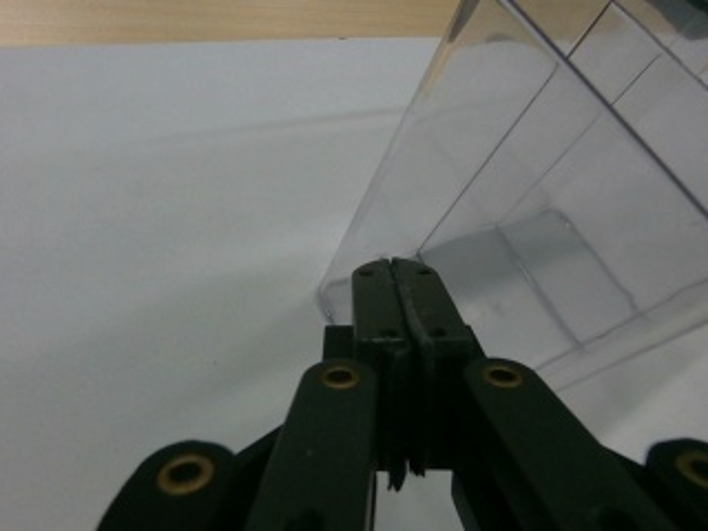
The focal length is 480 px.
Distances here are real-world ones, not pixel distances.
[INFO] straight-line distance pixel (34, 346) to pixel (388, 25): 27.1 cm
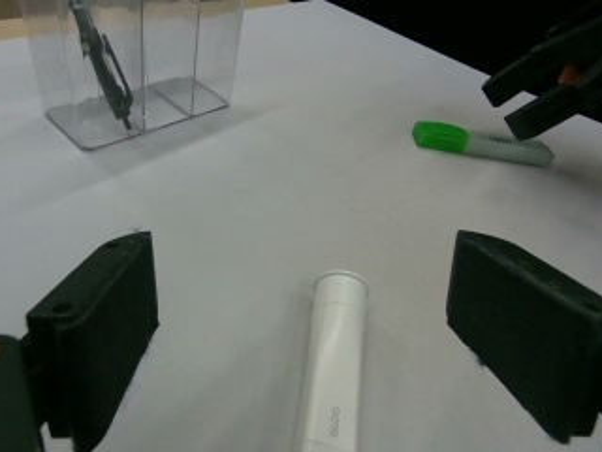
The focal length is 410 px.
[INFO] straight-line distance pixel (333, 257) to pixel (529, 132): 18.0 cm
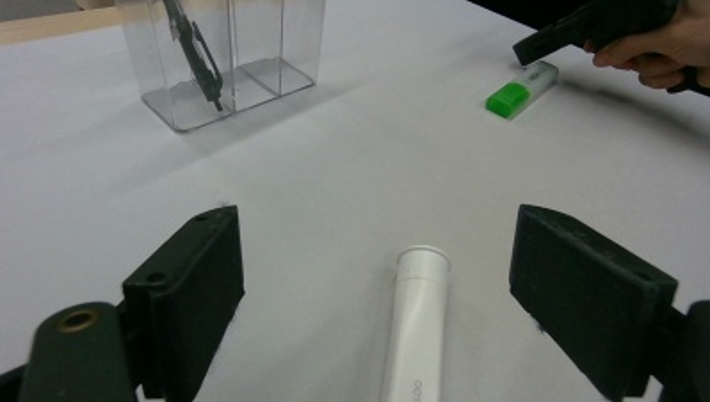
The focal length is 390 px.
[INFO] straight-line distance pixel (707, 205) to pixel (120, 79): 45.1 cm
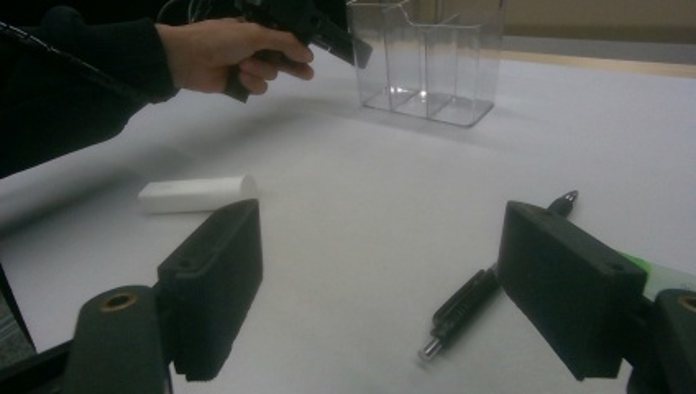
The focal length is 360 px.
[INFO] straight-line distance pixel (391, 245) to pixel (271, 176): 13.2 cm
